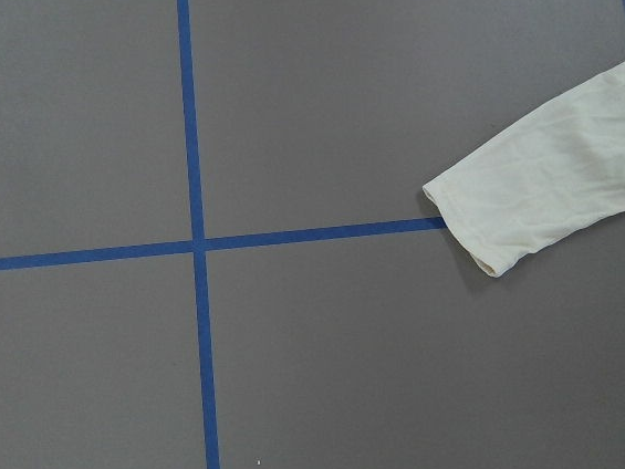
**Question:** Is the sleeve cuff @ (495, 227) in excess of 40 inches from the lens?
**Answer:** Nope

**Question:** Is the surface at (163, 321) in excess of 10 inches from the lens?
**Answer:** Yep

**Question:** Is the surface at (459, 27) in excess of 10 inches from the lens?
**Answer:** Yep

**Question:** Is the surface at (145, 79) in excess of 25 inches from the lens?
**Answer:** Nope

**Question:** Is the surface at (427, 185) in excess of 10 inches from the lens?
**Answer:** Yep

